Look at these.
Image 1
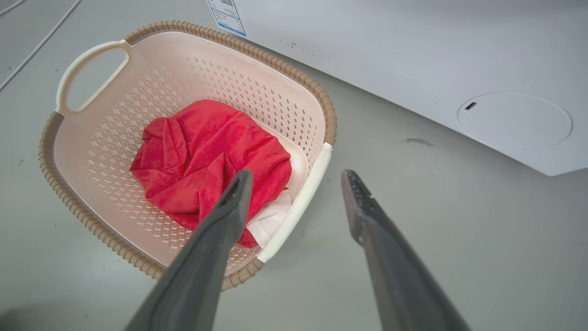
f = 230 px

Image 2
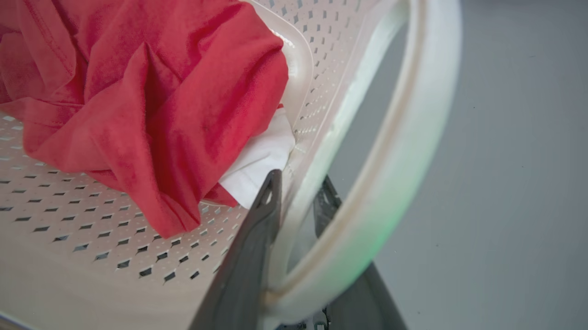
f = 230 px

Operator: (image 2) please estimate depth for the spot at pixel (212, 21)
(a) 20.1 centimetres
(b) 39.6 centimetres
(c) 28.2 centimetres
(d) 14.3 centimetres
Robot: (a) 20.1 centimetres
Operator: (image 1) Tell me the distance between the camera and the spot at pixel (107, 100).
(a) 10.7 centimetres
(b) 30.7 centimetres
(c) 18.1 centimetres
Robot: (b) 30.7 centimetres
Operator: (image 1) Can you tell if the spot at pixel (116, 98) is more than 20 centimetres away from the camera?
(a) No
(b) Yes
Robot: (b) Yes
